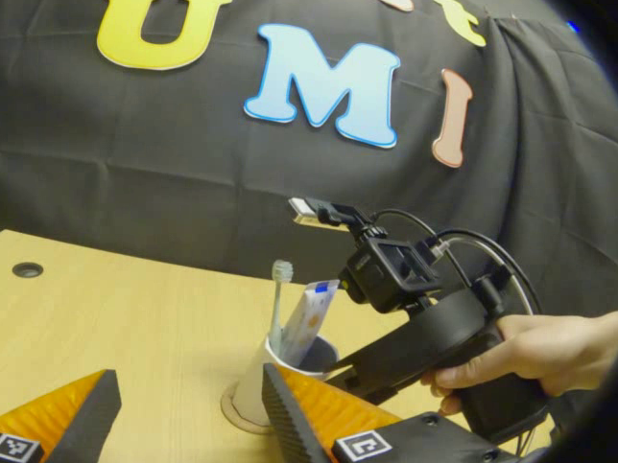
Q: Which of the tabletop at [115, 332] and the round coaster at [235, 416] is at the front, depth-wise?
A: The round coaster
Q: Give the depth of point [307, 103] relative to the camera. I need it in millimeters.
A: 761 millimeters
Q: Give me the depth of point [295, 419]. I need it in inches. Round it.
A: 4 inches
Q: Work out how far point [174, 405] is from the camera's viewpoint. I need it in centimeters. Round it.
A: 29 centimeters
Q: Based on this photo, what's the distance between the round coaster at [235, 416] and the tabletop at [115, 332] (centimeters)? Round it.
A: 24 centimeters
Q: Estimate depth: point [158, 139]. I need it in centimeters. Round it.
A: 66 centimeters
